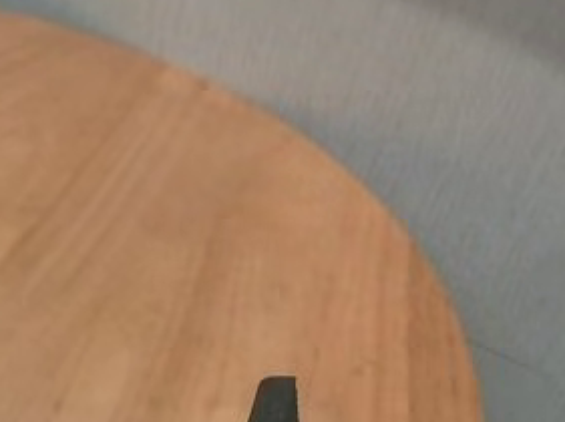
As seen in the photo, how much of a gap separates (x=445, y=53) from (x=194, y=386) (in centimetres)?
29.5

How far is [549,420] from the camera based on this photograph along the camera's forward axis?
61.3cm

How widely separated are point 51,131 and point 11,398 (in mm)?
210

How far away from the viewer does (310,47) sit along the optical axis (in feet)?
1.854

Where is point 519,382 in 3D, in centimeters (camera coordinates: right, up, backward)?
(18.7, -13.6, -61.0)

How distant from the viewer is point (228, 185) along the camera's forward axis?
49.0 cm

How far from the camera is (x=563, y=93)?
504 mm

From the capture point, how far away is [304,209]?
49.0 cm

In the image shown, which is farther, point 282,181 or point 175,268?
point 282,181

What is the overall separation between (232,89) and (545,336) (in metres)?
0.302

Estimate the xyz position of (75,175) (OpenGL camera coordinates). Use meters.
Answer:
(-0.112, 0.020, -0.459)

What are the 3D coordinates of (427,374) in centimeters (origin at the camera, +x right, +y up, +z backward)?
(7.1, -8.0, -38.6)

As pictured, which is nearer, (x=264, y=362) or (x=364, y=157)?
(x=264, y=362)

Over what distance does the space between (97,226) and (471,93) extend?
0.261 meters

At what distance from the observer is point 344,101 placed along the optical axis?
57.2 cm

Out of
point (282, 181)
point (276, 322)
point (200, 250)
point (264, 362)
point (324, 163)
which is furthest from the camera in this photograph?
point (324, 163)

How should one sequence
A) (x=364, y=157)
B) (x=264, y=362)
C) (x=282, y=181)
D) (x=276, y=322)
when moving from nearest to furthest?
(x=264, y=362) → (x=276, y=322) → (x=282, y=181) → (x=364, y=157)

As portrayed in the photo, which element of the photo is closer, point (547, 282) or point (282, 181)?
point (282, 181)

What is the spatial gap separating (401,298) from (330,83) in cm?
19.8

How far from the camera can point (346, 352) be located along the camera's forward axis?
387 mm

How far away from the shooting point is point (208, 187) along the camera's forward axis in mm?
482

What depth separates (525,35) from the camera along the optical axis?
1.638 feet

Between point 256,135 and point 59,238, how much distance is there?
0.604 ft
